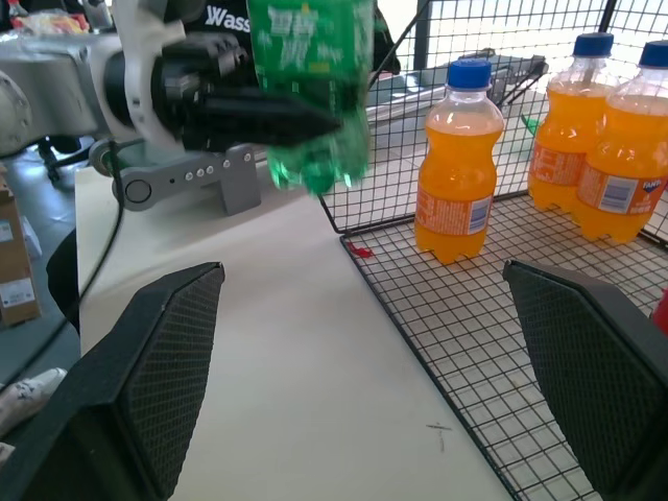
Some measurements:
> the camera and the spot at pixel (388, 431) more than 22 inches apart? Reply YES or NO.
NO
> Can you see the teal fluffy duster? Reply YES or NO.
NO
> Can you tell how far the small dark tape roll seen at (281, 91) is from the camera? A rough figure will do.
I'd need a view that shows the small dark tape roll, and this one doesn't.
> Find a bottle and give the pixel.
(314, 93)
